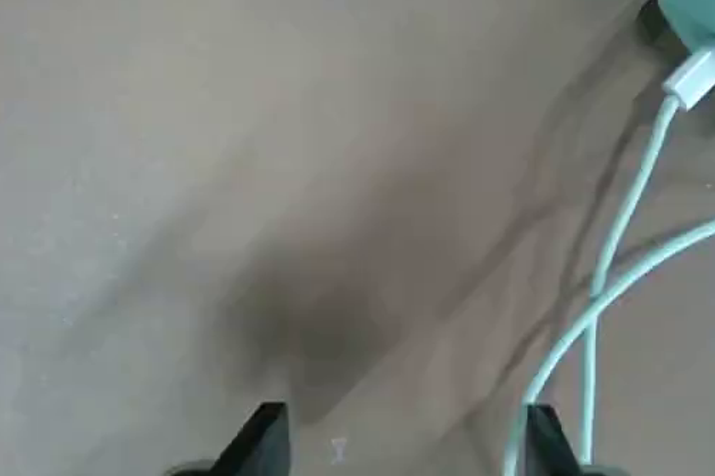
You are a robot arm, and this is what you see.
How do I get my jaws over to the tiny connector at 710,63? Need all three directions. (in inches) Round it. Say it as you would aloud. right three inches, up four inches and back zero inches
